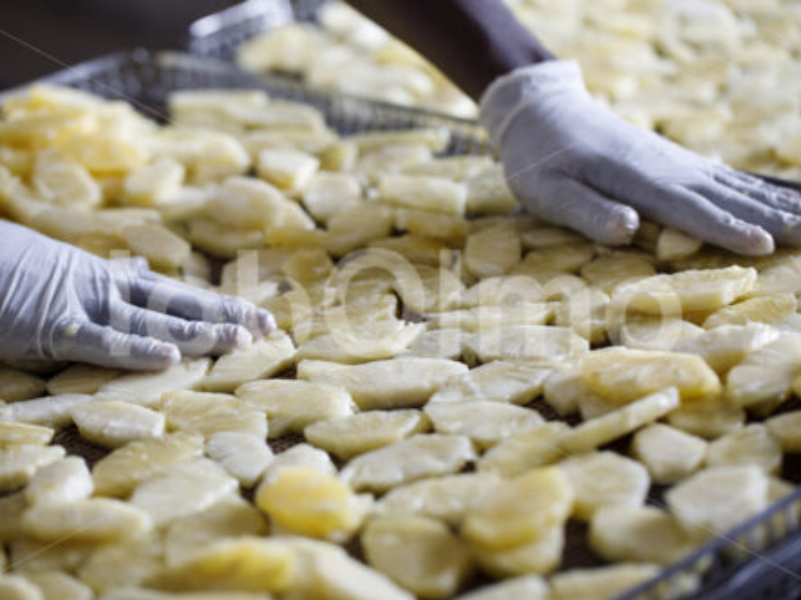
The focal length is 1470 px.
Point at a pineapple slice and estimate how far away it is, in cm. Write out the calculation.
Position in the image: (391, 380)
Opposite edges: (310, 380), (467, 371)
Size in the image = sqrt((467 - 310)**2 + (380 - 371)**2) = 157 px
Physical size ~ 7.7 cm
Depth = focal length * physical size / size in the image = 1470 * 7.7 / 157 = 72.1 cm
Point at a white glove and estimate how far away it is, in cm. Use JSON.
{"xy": [628, 170], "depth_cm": 81.8}
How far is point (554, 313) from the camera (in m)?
0.772
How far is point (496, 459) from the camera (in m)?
0.657
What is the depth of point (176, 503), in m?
0.647
